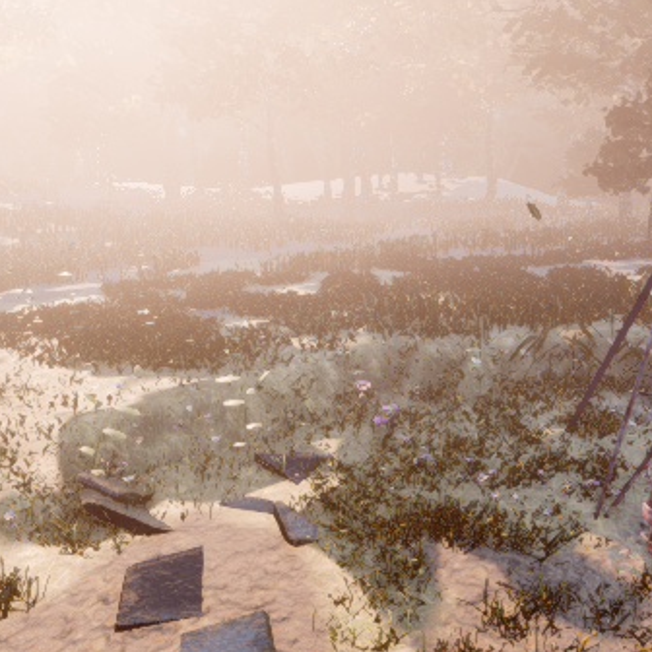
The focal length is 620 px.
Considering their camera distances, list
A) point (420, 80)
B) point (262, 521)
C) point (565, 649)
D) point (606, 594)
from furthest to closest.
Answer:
point (420, 80) > point (262, 521) > point (606, 594) > point (565, 649)

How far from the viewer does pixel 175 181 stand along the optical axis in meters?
66.7

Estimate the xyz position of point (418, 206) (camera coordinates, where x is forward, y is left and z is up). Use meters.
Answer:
(77.77, -11.60, 14.26)

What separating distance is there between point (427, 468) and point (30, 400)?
905 centimetres

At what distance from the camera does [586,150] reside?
170 ft

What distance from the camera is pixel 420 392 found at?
1565 centimetres

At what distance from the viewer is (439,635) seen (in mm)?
7033

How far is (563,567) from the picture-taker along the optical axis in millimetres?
8128

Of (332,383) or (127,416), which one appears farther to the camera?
(332,383)

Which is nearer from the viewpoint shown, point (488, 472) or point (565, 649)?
point (565, 649)

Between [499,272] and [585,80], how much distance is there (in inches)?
908

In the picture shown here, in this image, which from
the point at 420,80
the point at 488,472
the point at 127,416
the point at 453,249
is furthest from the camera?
the point at 420,80

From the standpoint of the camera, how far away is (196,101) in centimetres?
5259

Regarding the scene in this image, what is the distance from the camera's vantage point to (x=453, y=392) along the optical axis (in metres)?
15.4

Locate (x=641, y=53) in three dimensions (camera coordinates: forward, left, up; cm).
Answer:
(3761, -1893, 1607)

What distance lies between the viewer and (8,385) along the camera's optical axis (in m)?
15.7

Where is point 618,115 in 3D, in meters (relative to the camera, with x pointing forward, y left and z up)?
(30.99, -14.56, 10.29)

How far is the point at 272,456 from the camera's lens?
39.3 feet

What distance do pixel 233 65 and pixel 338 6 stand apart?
10.9 meters

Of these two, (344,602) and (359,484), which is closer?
(344,602)

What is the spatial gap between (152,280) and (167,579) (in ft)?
77.5

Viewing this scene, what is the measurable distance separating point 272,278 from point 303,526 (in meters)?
21.4

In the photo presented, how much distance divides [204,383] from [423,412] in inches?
202
